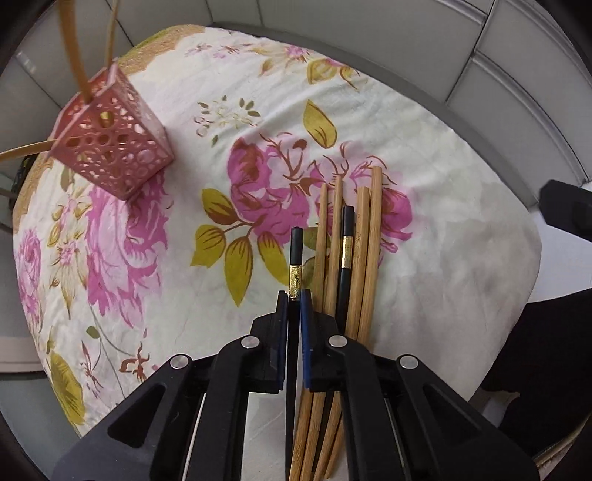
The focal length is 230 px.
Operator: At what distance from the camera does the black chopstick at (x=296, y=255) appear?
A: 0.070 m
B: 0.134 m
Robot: B
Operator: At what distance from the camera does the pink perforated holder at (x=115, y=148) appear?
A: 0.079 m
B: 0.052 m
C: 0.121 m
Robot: C
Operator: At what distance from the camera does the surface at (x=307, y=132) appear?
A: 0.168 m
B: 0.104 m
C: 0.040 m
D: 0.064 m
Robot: A
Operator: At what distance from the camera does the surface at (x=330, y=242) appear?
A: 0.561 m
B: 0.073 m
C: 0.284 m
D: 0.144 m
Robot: D
